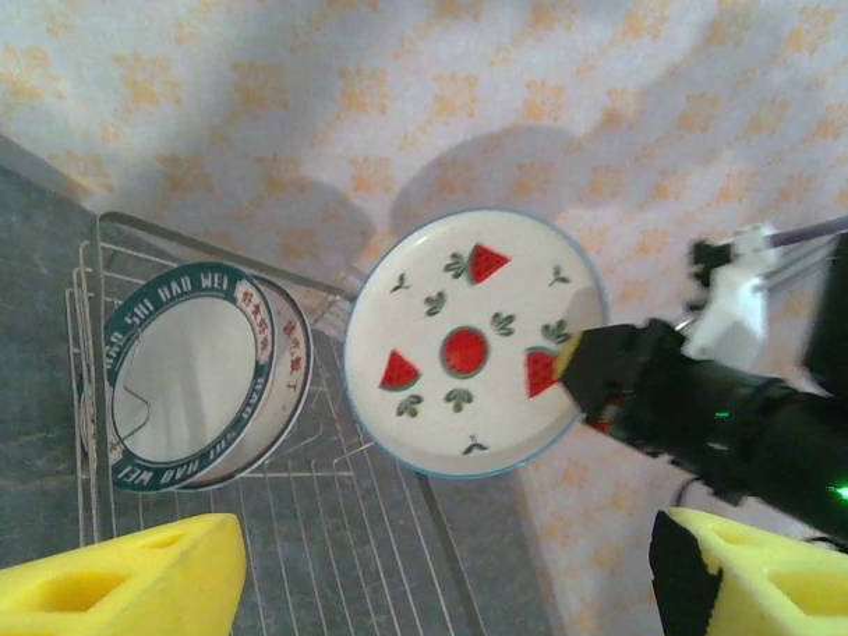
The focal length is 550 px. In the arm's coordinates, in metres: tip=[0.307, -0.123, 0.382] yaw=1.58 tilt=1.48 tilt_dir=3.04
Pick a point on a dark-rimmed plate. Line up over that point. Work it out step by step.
Dark-rimmed plate: pixel (195, 377)
Spot straight below the gripper: below the image
Gap right in the image: about 0.010 m
Gap up in the image: about 0.265 m
Image right, in the arm's axes = (cos(yaw), sin(yaw)) = (cos(1.58), sin(1.58)) = (-0.009, 1.000)
Image up, in the arm's axes = (-sin(yaw), cos(yaw)) = (-1.000, -0.009)
Move = gap right * image right + gap up * image up = 0.010 * (-0.009, 1.000) + 0.265 * (-1.000, -0.009) = (-0.265, 0.008) m
Goal = tip + move = (0.307, -0.123) + (-0.265, 0.008) = (0.042, -0.115) m
Length of the move = sqrt((-0.265)^2 + 0.008^2) = 0.265 m
Lined up to begin with (within 0.02 m)? 0.265 >= 0.02, so no
